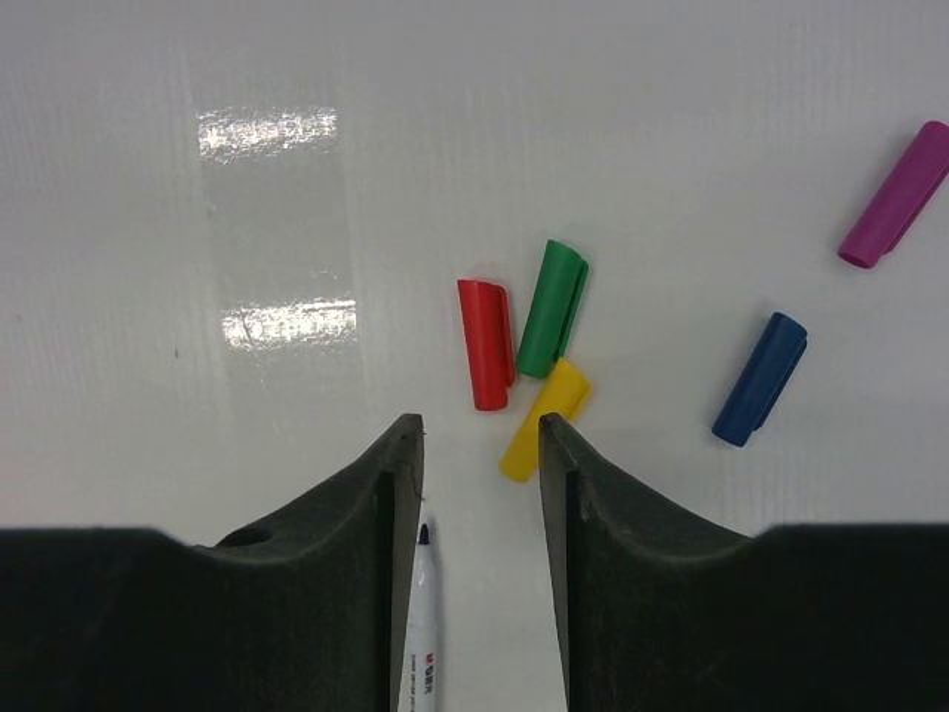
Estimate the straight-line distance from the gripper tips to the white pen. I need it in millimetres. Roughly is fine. 86 mm
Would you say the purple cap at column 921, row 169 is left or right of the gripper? right
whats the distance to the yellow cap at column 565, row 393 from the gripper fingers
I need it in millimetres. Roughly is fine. 42 mm
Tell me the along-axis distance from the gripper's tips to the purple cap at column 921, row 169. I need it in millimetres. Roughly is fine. 63 mm
